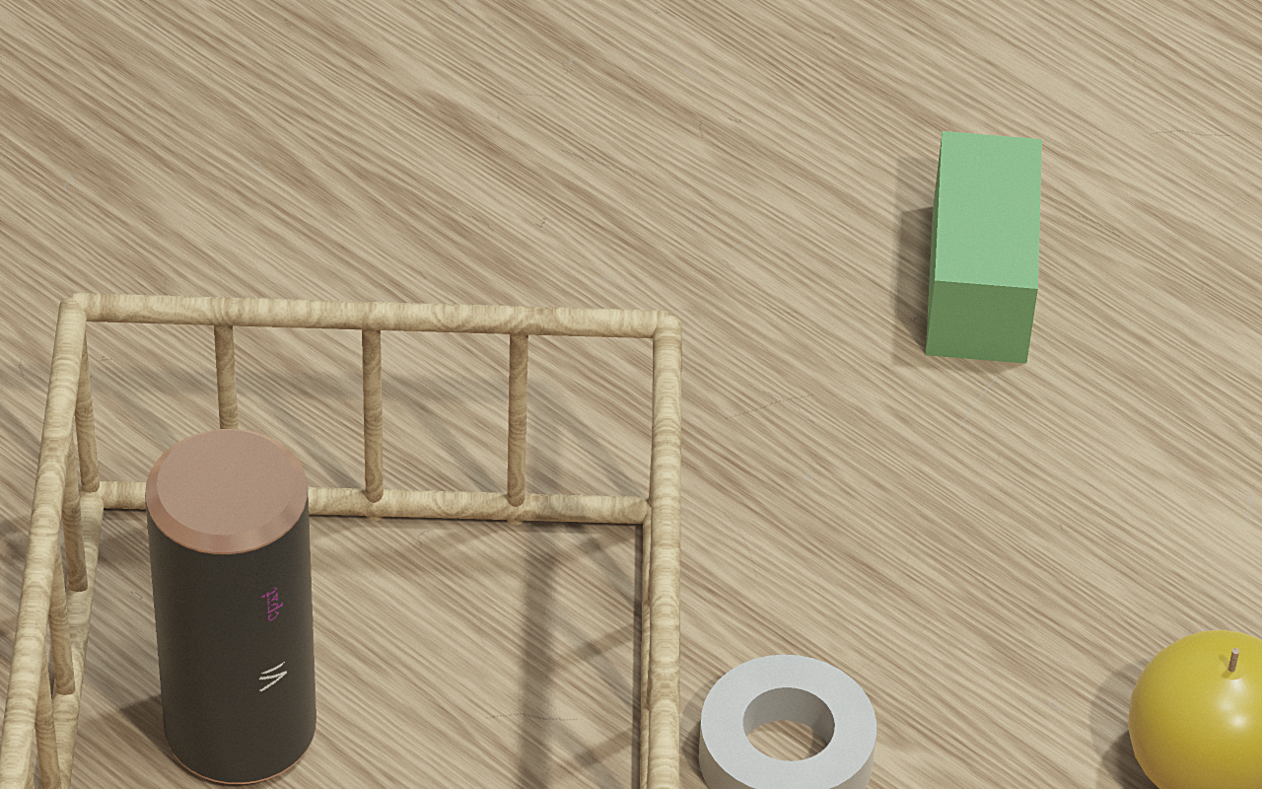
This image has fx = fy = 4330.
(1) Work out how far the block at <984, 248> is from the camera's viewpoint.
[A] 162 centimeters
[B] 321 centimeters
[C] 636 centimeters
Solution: A
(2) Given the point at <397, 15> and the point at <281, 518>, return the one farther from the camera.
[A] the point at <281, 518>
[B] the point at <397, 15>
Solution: B
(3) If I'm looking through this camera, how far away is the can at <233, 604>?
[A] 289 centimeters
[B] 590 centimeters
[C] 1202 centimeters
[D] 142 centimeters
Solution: D
